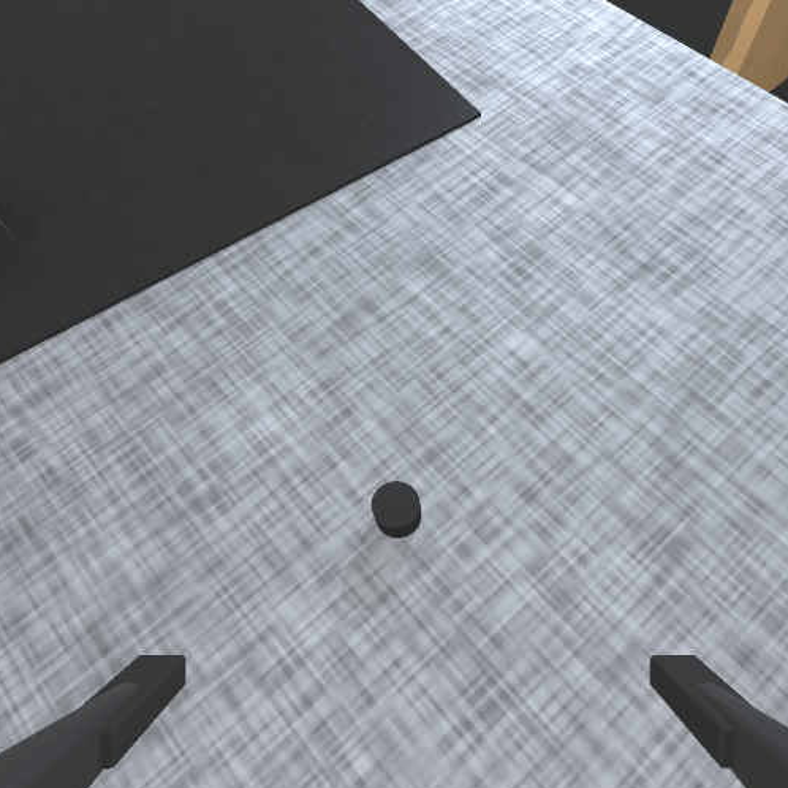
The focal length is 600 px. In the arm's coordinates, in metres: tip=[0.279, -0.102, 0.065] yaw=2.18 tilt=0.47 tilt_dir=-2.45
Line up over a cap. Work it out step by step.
Cap: pixel (396, 508)
Spot straight below the gripper: (432, 689)
Gap right in the picture ≈ -0.015 m
Gap up in the picture ≈ 0.073 m
Picture right, in the arm's axes = (cos(yaw), sin(yaw)) = (cos(2.18), sin(2.18)) = (-0.572, 0.820)
Picture up, in the arm's axes = (-sin(yaw), cos(yaw)) = (-0.820, -0.572)
Move = gap right × picture right + gap up × picture up = -0.015 × (-0.572, 0.820) + 0.073 × (-0.820, -0.572) = (-0.051, -0.054) m
New position = tip + move = (0.279, -0.102) + (-0.051, -0.054) = (0.228, -0.156) m
Length of the move = √((-0.051)² + (-0.054)²) = 0.074 m
Lined up before moving (within 0.02 m)? 0.074 ≥ 0.02, so no
